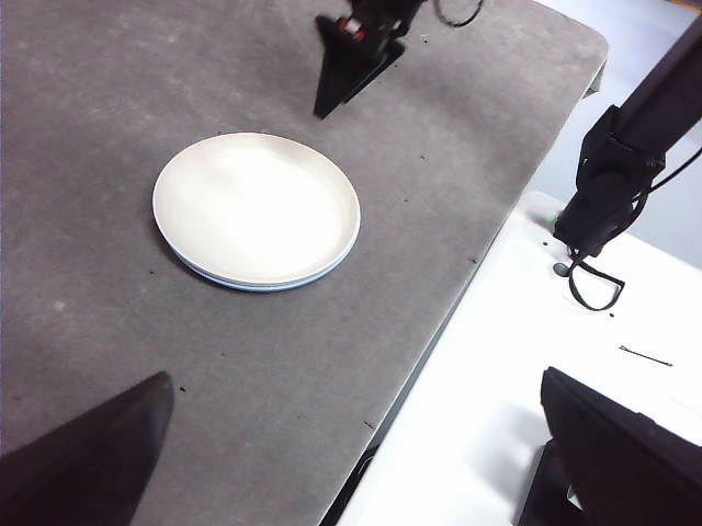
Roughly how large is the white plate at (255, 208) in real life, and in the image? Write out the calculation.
Physical span: about 20.5 cm
Edges: (154, 212), (359, 212)
Span in the image = 359 - 154 = 205 px
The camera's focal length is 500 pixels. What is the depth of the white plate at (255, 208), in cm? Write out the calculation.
Depth = focal length * physical span / span in the image = 500 * 20.5 / 205 = 50.0 cm
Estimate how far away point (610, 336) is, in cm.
51.6
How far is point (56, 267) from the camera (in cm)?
46.1
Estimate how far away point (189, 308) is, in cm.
45.9
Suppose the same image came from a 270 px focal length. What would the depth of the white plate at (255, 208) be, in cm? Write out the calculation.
Depth = focal length * physical span / span in the image = 270 * 20.5 / 205 = 27.0 cm
